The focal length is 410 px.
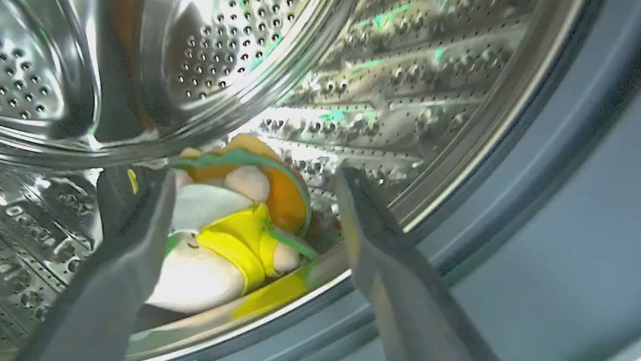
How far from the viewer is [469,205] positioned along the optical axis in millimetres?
199

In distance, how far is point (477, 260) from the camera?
0.19m

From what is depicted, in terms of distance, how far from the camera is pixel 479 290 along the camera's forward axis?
0.19 metres

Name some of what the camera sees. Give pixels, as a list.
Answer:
- plush toy (234, 234)

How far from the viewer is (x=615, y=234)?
157 millimetres

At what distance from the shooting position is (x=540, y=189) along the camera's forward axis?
7.07 inches

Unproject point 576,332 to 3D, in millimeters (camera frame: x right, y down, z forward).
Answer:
(92, 55, 162)

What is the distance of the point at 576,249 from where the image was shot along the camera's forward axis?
6.56 inches

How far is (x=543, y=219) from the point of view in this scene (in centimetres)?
17.8

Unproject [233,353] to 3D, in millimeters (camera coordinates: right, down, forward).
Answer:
(-46, 90, 212)

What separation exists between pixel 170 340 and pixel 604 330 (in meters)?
0.19

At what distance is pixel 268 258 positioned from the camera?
0.25 meters

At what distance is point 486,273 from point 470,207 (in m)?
0.03

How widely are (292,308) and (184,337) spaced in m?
0.06
